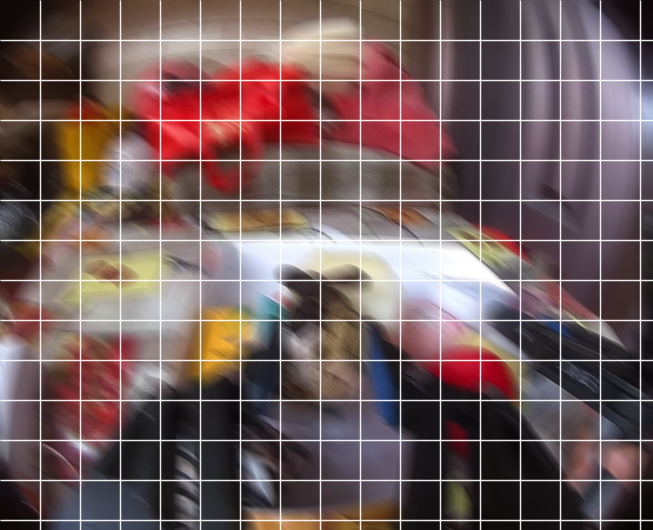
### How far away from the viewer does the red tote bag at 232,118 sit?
Approx. 16.4 inches

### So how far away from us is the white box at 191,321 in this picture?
Approx. 6.0 inches

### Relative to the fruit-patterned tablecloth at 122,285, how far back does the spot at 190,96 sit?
Approx. 6.1 inches

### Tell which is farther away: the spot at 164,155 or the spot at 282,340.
The spot at 164,155

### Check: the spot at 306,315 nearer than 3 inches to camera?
No

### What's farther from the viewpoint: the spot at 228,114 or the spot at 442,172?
The spot at 442,172

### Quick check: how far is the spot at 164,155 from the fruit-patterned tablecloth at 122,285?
Approx. 13.2 inches

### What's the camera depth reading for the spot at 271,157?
Approx. 19.5 inches

